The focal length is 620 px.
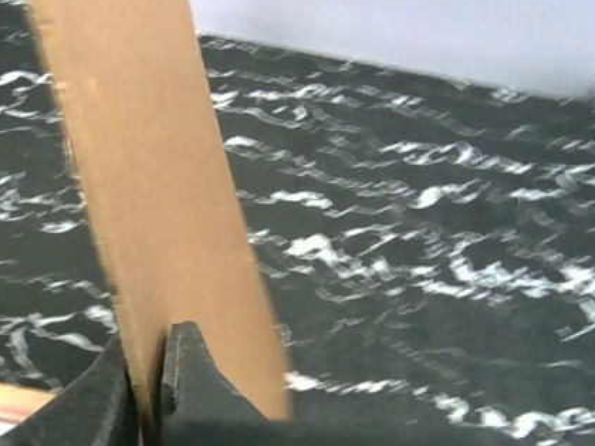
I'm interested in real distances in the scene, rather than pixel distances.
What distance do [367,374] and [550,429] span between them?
151mm

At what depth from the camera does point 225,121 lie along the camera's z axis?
610 mm

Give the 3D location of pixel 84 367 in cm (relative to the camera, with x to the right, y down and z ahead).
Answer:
(-15.8, 10.7, 43.4)

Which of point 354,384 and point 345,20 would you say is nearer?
point 354,384

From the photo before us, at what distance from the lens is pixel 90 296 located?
0.467m

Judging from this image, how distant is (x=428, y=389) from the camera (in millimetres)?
504

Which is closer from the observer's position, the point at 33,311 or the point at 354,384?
the point at 33,311

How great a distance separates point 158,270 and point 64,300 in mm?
365

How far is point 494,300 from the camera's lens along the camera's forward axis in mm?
573

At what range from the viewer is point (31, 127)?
545 millimetres

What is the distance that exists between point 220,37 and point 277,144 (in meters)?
0.157

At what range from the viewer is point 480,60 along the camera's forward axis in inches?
30.01

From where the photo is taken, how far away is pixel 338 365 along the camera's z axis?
49.4 cm

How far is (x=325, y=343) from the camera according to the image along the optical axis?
50.2 centimetres

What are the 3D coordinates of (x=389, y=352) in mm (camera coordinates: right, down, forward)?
(73, 106, 514)

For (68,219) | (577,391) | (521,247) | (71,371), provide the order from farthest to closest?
1. (521,247)
2. (577,391)
3. (68,219)
4. (71,371)

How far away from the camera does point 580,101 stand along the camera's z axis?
0.769 metres

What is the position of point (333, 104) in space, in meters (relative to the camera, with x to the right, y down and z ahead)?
(0.033, -0.122, 0.663)

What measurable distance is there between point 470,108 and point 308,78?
0.180m

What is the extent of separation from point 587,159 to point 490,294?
23.2cm

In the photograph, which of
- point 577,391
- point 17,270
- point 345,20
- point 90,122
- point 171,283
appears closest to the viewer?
point 90,122

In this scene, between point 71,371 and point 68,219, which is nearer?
point 71,371

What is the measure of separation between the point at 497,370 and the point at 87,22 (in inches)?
19.33
